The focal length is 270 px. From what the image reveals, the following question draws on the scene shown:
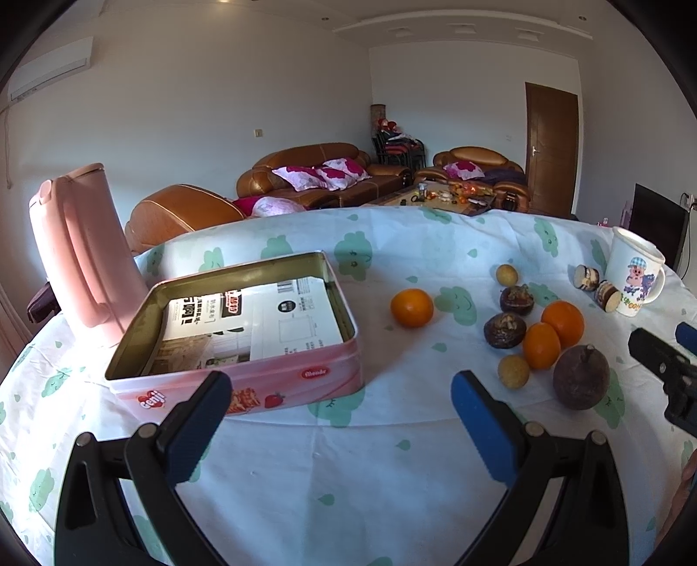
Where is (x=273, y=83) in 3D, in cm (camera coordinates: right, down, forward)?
(-77.2, -245.9, 225.9)

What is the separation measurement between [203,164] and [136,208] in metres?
1.183

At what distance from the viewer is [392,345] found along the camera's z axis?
221 millimetres

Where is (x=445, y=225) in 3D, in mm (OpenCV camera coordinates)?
(130, -89, 302)

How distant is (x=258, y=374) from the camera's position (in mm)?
154

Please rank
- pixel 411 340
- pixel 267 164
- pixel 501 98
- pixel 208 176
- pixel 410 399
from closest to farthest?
1. pixel 410 399
2. pixel 411 340
3. pixel 208 176
4. pixel 267 164
5. pixel 501 98

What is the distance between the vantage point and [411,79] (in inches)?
125.72

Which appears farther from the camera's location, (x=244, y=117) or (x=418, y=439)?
(x=244, y=117)

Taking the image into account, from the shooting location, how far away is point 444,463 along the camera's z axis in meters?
0.128

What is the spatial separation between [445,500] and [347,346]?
0.113m

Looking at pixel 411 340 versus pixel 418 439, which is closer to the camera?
pixel 418 439

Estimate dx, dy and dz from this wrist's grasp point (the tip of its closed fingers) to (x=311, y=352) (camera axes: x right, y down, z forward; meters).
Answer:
(-0.017, -0.002, 0.026)

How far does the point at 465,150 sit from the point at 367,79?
2.134 meters

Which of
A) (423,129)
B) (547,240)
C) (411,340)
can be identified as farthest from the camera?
(423,129)

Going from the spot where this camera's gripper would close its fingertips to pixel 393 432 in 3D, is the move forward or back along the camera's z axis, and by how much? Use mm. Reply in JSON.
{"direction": "forward", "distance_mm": 22}

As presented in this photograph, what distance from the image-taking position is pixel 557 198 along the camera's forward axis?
2.949 meters

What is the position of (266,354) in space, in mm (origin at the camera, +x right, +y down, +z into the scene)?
(-63, 49, 219)

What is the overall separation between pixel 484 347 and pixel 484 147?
4.386m

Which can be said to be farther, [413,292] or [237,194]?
[237,194]

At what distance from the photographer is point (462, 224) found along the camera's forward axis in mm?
304

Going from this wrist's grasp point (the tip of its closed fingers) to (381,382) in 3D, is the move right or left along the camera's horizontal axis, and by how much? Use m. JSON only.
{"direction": "right", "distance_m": 0.031}

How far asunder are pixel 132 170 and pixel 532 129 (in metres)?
5.014

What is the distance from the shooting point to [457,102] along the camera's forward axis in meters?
3.059

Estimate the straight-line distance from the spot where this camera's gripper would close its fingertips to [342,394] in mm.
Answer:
60

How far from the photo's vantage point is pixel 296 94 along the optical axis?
256.0 centimetres

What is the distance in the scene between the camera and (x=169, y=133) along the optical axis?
1.644m

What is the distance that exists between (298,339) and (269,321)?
0.042 m
